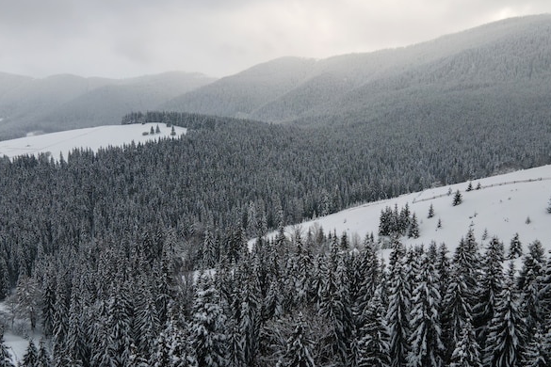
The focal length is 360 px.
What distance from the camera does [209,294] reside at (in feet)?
115

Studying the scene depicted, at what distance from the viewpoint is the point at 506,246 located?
5669 centimetres

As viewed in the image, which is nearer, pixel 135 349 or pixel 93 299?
pixel 135 349

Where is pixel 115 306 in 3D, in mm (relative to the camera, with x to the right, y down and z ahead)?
(-22446, 17290, 51127)

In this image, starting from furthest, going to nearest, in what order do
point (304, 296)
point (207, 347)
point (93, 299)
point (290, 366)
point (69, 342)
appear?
point (93, 299), point (69, 342), point (304, 296), point (207, 347), point (290, 366)

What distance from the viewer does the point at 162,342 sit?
88.9 feet

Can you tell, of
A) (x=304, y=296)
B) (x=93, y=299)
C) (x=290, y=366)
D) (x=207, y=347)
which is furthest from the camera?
(x=93, y=299)

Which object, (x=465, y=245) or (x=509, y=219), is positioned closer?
(x=465, y=245)

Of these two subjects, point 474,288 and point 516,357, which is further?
point 474,288

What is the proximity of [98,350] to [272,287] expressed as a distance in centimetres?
2649

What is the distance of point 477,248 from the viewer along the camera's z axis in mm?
41343

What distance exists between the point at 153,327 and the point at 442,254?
3731 centimetres

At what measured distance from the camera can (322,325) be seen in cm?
3579

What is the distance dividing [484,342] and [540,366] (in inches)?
370

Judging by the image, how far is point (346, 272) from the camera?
4451cm

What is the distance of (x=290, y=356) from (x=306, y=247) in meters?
24.8

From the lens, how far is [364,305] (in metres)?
40.1

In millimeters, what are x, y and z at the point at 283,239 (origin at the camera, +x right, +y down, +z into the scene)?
(1848, 12298, 79370)

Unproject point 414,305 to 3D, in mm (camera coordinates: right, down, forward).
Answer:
(11097, 9743, 28940)

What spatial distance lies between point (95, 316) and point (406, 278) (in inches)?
1933

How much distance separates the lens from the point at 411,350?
98.9 feet

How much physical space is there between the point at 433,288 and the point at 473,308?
7565 millimetres

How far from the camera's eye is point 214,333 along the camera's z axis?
1387 inches
